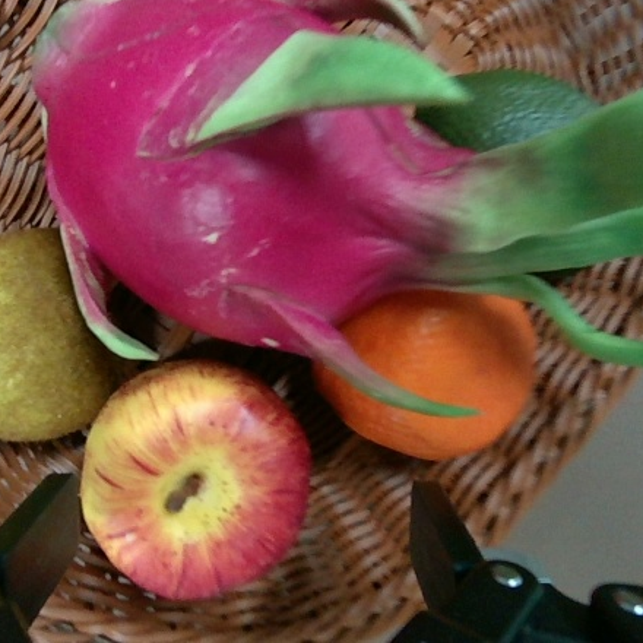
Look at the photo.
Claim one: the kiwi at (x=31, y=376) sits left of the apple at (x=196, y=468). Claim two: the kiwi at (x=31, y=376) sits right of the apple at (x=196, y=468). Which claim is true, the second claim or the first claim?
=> the first claim
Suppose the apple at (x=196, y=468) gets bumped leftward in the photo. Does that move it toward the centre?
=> no
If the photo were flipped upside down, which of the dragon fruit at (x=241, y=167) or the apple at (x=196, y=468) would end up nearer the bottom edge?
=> the dragon fruit
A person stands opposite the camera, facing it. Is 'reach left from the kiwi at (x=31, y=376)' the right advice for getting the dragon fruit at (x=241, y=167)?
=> yes
